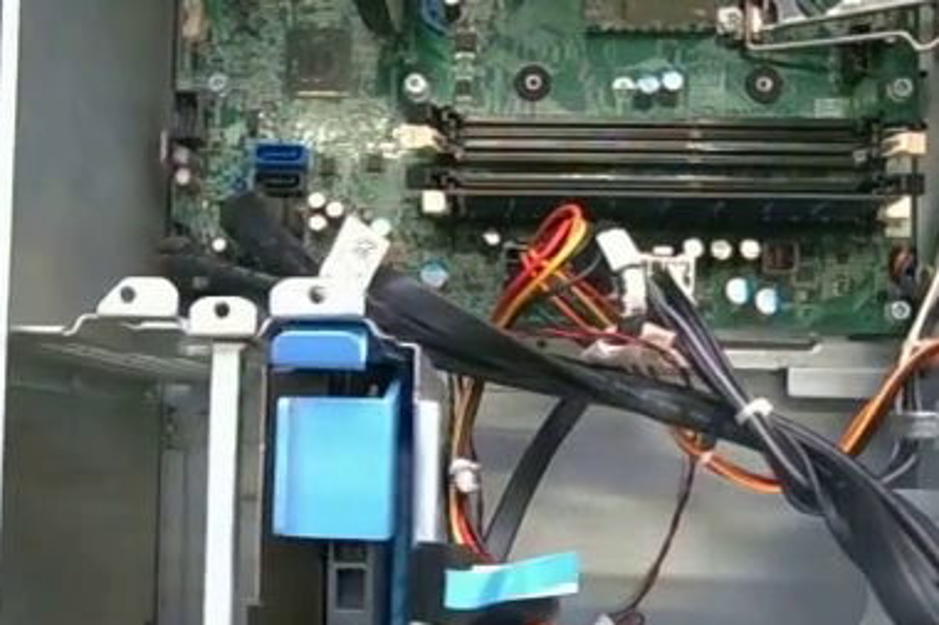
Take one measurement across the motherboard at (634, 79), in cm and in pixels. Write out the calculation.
Real span ≈ 24.3 cm
Opposite edges: (176, 79), (920, 79)
Span in pixels = 920 - 176 = 744 px
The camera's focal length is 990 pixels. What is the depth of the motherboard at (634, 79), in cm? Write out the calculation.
Depth = focal length * real span / span in pixels = 990 * 24.3 / 744 = 32.3 cm
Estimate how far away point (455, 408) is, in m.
0.268
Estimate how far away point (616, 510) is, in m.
0.333
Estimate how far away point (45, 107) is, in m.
0.232
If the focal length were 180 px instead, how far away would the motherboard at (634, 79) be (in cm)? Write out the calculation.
Depth = focal length * real span / span in pixels = 180 * 24.3 / 744 = 5.9 cm
